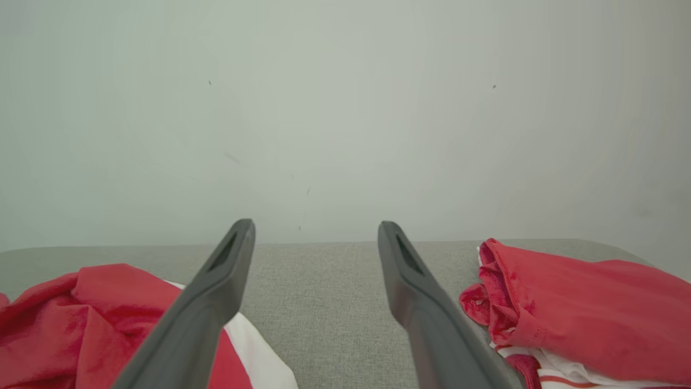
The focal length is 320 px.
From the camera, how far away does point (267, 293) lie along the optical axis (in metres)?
0.33

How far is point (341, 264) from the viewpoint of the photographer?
39.1 cm

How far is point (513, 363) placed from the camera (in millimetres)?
246

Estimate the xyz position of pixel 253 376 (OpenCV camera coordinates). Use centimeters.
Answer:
(-6.7, 13.2, 22.5)

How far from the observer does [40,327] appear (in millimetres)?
204

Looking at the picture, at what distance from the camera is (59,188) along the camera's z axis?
27.68 inches

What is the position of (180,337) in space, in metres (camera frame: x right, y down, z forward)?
(-0.036, 0.031, 0.067)

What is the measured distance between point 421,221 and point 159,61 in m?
0.64

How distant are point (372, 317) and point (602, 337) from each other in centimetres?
16.8

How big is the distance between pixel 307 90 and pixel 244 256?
56.4cm

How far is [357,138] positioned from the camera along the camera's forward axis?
2.104 feet

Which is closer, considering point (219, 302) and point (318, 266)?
point (219, 302)

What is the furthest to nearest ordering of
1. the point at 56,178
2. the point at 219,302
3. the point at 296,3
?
the point at 56,178 > the point at 296,3 > the point at 219,302

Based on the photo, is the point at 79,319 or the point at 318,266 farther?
the point at 318,266

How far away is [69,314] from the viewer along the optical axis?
0.686ft

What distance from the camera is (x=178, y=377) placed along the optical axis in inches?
2.37

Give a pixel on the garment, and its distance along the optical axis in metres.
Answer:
(38, 339), 0.198 metres

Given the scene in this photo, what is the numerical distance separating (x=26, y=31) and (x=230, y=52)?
1.480ft
